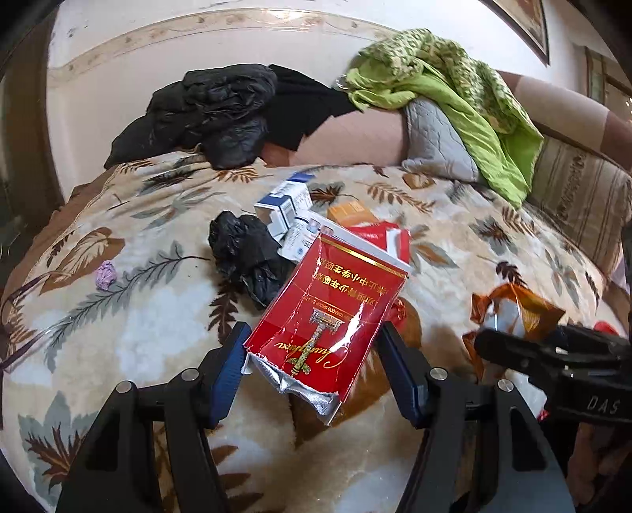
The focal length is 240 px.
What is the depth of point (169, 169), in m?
0.479
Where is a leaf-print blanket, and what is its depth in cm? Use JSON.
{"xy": [130, 328], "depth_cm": 17.2}
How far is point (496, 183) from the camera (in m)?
0.572
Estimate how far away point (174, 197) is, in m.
0.398
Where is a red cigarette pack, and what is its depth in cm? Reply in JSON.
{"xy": [328, 312], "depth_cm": 11.1}
